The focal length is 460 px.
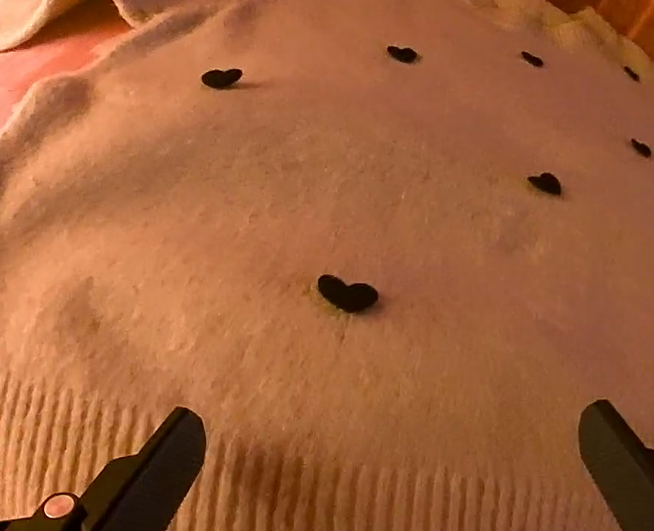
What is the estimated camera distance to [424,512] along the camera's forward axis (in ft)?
0.391

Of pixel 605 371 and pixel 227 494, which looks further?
pixel 605 371

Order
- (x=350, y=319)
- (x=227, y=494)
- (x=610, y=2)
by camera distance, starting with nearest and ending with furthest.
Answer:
(x=227, y=494), (x=350, y=319), (x=610, y=2)

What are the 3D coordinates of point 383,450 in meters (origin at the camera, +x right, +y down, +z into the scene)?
(0.016, 0.056, 0.129)

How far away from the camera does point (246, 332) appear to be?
0.140m

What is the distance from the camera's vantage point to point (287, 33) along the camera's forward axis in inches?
10.38

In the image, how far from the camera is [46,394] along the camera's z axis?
11.8cm

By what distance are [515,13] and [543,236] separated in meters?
0.281

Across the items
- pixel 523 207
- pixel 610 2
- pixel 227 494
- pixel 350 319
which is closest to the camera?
pixel 227 494

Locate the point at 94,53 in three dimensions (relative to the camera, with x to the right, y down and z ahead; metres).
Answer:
(-0.150, -0.131, 0.240)

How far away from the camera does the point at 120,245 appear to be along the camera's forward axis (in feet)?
0.492

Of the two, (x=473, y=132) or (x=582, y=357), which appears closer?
(x=582, y=357)

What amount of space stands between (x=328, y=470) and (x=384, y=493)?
0.059 feet

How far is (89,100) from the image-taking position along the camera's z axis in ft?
0.612

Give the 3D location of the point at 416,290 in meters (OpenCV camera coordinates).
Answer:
(0.032, 0.009, 0.162)

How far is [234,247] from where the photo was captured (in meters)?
0.158

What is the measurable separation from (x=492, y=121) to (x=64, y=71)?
0.849ft

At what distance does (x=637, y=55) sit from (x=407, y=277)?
39.0 cm

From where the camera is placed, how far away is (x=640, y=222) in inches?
8.27

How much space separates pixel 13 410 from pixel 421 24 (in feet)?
1.113

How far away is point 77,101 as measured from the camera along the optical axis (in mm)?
184

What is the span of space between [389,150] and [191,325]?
120mm

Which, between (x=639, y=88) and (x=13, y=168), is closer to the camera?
(x=13, y=168)
